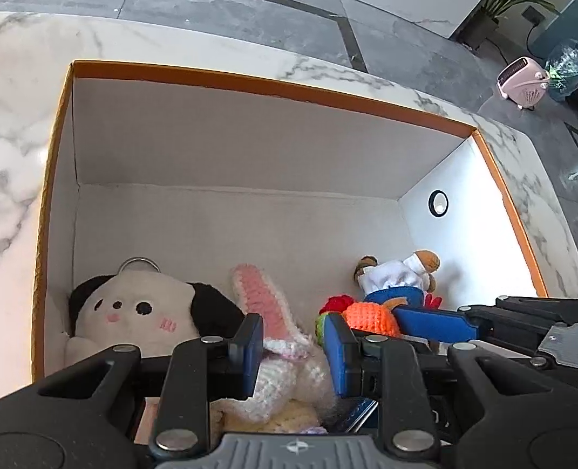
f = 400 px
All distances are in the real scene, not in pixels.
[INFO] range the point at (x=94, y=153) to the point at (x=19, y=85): 141 millimeters
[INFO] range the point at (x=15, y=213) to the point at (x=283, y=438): 263 millimeters
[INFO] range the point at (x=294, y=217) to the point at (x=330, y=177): 43 millimeters
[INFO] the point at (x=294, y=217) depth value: 324 millimeters
